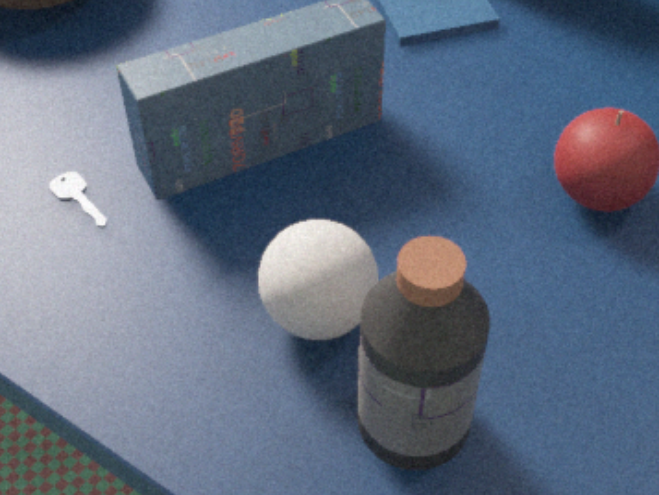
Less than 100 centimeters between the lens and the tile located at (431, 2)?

yes

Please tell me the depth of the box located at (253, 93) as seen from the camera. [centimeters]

62.7 centimeters

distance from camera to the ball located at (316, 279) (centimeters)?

53.6 centimeters

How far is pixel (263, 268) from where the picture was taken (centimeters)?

55.7 centimeters

